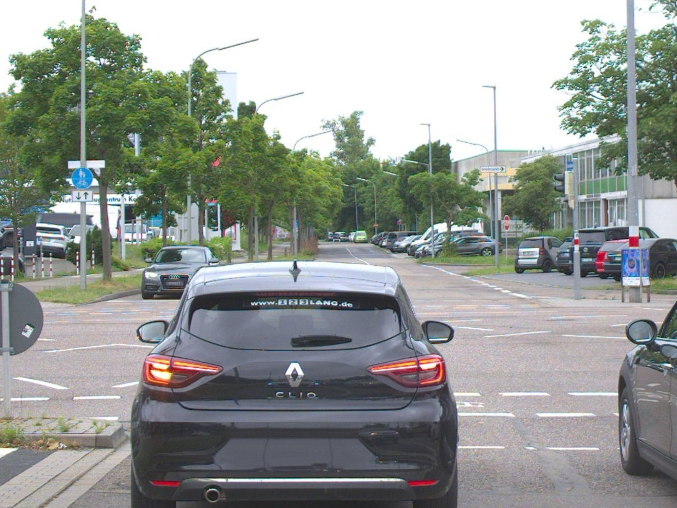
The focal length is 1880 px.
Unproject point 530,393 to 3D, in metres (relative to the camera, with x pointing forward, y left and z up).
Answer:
(18.83, -1.93, -1.39)

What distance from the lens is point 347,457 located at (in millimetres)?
9073

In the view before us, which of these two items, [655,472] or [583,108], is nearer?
[655,472]

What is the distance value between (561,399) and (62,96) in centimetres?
3910

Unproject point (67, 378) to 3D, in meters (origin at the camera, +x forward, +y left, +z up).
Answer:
(20.46, 2.95, -1.35)

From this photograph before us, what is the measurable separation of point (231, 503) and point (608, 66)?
4709 centimetres

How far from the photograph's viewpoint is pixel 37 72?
5499 centimetres

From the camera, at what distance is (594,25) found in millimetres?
57480

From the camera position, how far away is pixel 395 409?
360 inches

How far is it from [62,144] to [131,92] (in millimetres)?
3143

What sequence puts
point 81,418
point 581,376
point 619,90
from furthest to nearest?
point 619,90, point 581,376, point 81,418

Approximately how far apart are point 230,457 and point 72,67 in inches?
1819

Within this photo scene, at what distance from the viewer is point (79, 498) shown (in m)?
11.4

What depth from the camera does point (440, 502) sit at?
9.13m

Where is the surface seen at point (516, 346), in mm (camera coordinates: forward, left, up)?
(25397, -2413, -1247)

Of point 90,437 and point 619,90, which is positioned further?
point 619,90

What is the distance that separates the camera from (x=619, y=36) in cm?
5721

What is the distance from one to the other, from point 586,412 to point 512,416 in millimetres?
886

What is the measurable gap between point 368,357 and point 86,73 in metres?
48.5

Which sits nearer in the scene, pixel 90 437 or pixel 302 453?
pixel 302 453

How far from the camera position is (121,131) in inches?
2077

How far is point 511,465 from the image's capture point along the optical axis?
13.0 meters

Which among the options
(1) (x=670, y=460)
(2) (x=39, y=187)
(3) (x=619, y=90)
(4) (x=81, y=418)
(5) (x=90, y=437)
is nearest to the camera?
(1) (x=670, y=460)
